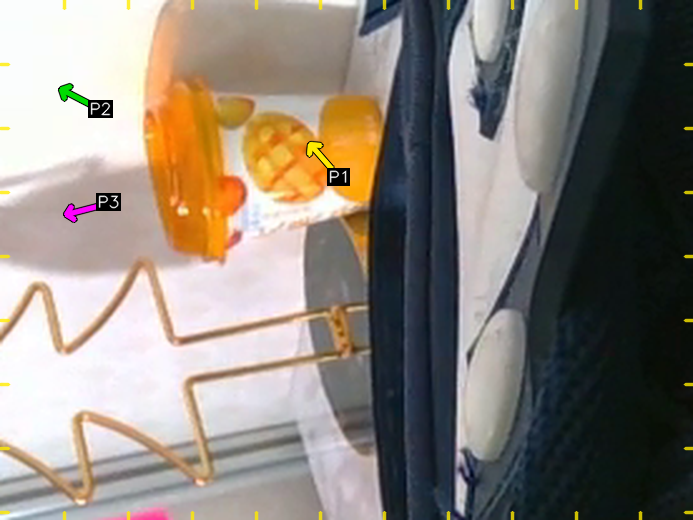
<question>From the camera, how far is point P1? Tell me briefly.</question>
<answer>20.5 in from the camera.</answer>
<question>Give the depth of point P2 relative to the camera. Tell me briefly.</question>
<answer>Estimated at 21.2 in.</answer>
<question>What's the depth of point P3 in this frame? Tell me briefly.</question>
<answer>Roughly 24.2 in from the viewpoint.</answer>
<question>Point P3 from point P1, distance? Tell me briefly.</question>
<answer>Estimated: 7.0 in.</answer>
